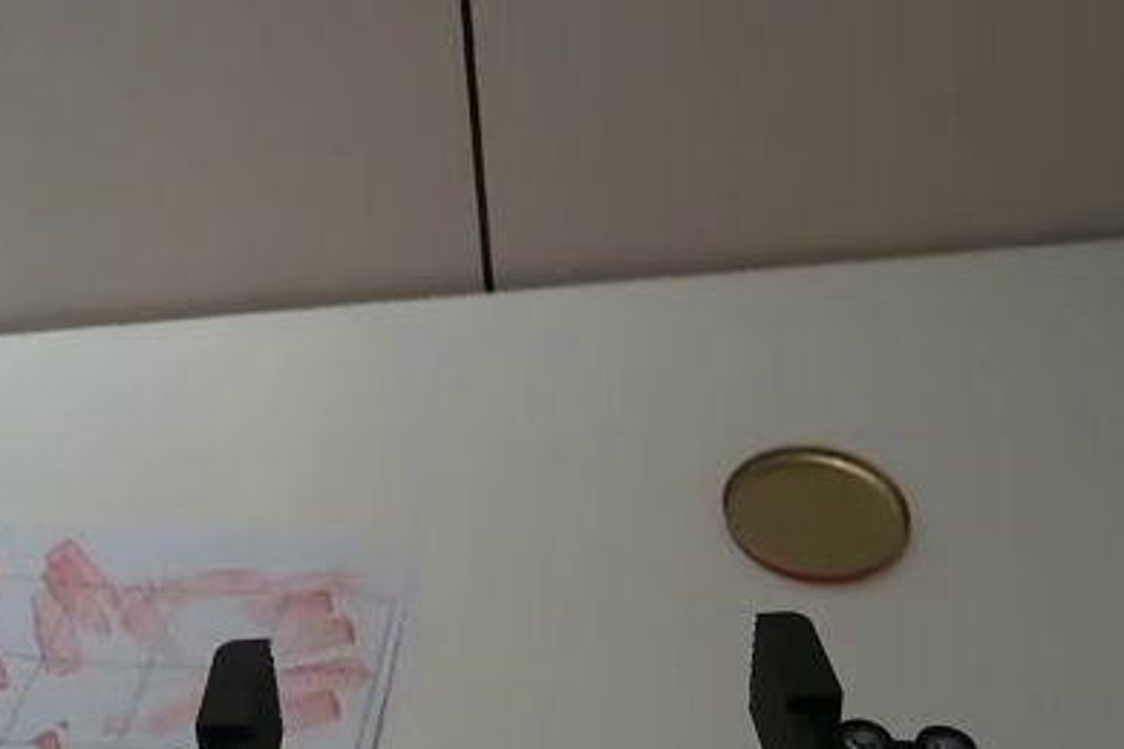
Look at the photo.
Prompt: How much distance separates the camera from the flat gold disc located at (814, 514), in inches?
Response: 15.9 inches

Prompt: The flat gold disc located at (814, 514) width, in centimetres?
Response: 6.5 centimetres

